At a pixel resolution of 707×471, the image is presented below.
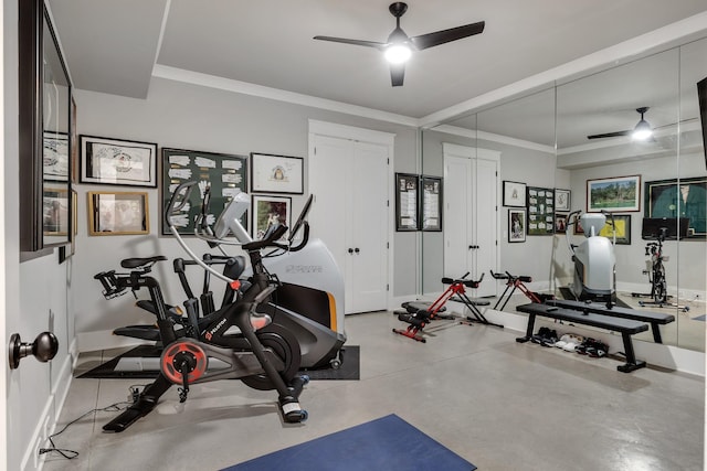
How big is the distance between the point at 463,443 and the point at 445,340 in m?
2.16

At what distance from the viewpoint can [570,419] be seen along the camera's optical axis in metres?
2.54

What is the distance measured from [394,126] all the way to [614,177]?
3.04 m

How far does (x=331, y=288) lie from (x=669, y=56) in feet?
11.7

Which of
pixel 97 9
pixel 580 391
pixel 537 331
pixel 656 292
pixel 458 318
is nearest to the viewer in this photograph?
pixel 97 9

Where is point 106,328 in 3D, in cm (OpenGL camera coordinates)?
(-248, -93, -395)

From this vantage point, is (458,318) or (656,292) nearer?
(656,292)

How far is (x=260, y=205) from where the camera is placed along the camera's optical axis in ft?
15.7

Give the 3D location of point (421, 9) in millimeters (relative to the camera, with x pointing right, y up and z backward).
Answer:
(541, 1803, -3137)

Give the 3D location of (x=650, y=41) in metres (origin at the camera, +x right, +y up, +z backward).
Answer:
(2.61, 1.71, -3.46)

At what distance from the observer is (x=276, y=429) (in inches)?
94.6

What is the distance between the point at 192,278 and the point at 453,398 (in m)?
2.98

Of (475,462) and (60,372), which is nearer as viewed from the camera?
(475,462)

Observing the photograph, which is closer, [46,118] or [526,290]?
[46,118]

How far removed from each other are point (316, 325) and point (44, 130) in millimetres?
2066

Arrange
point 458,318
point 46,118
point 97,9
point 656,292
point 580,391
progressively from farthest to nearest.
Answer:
point 458,318, point 656,292, point 580,391, point 97,9, point 46,118

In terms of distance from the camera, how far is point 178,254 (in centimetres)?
426

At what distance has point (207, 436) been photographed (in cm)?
232

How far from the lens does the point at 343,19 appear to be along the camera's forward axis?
3.28 meters

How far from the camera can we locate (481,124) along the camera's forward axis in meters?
5.30

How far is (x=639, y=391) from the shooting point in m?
2.98

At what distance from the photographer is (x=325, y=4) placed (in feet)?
10.1

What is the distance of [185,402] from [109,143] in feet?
8.83
